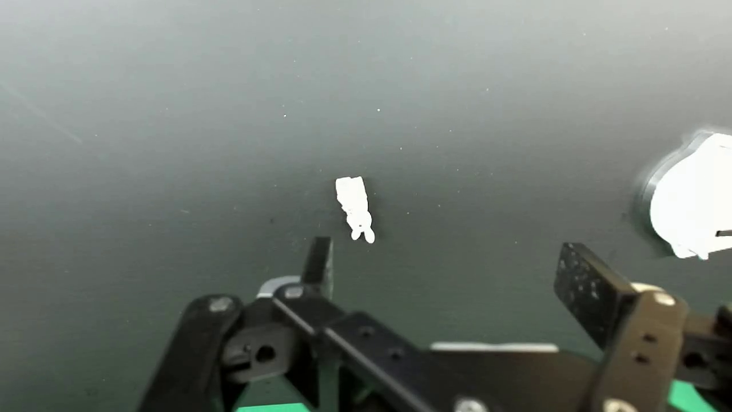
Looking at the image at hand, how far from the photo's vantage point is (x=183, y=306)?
0.625 m

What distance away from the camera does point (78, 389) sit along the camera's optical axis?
663 millimetres

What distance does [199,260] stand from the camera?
0.602 metres

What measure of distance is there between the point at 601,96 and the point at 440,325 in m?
0.410

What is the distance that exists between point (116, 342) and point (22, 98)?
14.28 inches

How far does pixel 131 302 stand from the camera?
616mm

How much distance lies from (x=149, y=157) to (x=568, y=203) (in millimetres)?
588

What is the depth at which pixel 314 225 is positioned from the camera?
59.7 cm

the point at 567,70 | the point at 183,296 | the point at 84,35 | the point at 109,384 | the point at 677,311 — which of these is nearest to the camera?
the point at 677,311

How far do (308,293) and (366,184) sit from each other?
1.526ft

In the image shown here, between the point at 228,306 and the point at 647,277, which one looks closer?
the point at 228,306

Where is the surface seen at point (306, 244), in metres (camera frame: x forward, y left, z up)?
(0.607, 0.089, -0.052)

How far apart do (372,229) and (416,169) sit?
107 mm

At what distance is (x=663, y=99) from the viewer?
57.7cm

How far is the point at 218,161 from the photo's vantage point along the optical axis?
0.553 meters

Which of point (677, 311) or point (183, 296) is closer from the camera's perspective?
point (677, 311)

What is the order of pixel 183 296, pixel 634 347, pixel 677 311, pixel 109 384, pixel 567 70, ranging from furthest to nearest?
pixel 109 384 > pixel 183 296 > pixel 567 70 > pixel 677 311 > pixel 634 347

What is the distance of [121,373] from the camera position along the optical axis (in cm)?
65.8

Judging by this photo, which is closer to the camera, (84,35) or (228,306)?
(228,306)

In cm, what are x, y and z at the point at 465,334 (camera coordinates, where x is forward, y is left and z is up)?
(69.0, -15.9, -20.8)

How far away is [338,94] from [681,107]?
1.559 feet

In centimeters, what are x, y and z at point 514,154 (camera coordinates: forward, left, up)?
(58.5, -20.3, 7.4)

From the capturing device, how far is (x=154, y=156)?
543 millimetres
